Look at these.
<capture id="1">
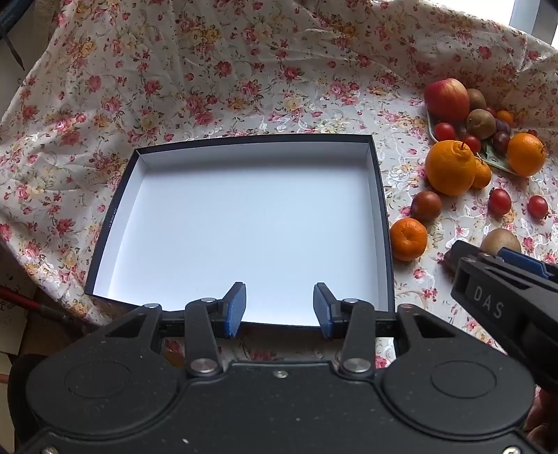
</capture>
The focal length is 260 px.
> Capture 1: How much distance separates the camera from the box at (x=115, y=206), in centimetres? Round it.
29
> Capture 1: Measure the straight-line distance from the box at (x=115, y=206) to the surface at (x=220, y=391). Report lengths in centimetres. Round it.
32
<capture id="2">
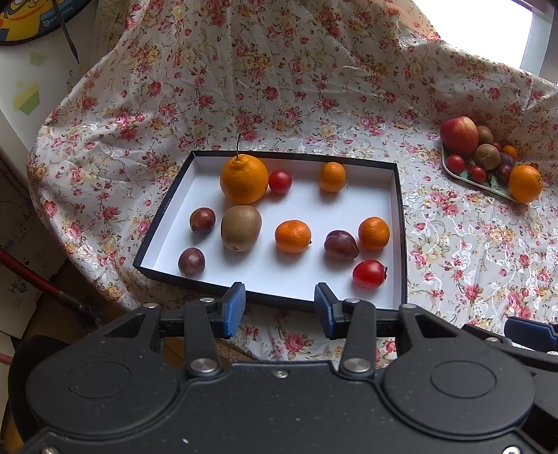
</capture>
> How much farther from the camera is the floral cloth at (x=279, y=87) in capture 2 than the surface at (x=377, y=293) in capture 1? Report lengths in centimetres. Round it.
19
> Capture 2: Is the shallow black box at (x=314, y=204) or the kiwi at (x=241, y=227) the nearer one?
kiwi
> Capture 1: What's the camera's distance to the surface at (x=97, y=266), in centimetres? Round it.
26
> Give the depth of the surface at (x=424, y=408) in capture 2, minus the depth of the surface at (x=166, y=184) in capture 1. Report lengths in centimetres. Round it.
-29
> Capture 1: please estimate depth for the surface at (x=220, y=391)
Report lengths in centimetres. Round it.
5
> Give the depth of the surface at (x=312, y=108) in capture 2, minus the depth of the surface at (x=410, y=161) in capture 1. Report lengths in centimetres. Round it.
14
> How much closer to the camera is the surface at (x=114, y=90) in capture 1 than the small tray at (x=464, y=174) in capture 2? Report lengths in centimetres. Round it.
7
